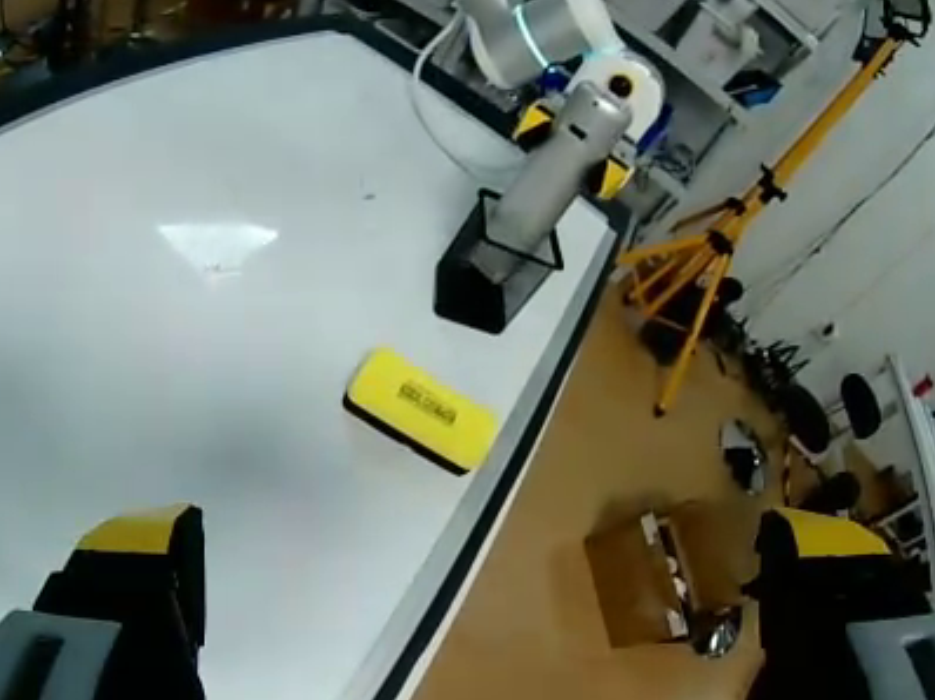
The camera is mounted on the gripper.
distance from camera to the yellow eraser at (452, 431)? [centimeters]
35.1 cm
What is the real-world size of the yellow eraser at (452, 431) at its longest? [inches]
4.4 in
